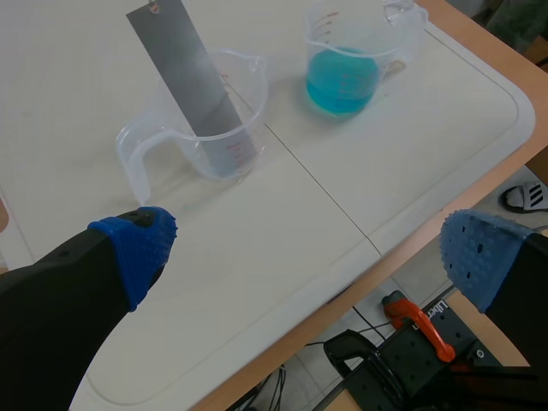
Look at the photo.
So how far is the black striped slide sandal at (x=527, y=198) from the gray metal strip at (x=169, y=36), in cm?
approximately 153.1 cm
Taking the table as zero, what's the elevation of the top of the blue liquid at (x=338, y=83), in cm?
approximately 6.7 cm
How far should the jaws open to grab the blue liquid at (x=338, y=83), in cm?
approximately 7.1 cm
